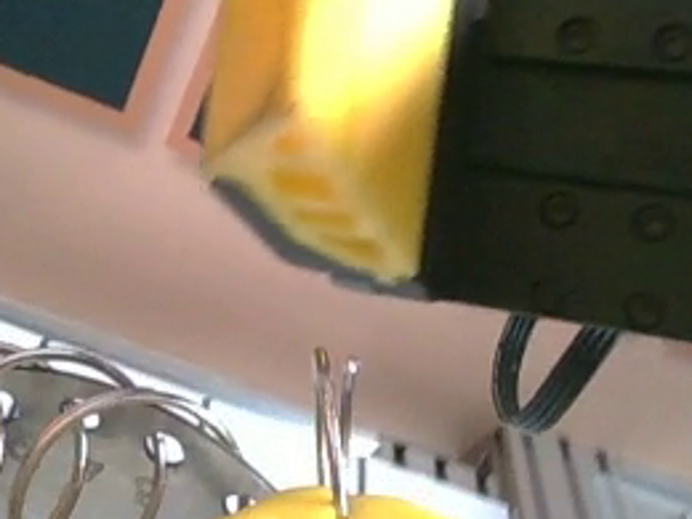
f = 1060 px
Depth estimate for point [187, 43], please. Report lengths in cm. 61.1
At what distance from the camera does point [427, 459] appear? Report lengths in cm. 69.3
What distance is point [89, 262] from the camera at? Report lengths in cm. 68.4
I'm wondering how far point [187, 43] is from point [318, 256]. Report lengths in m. 0.466
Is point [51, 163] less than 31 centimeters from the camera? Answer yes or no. No
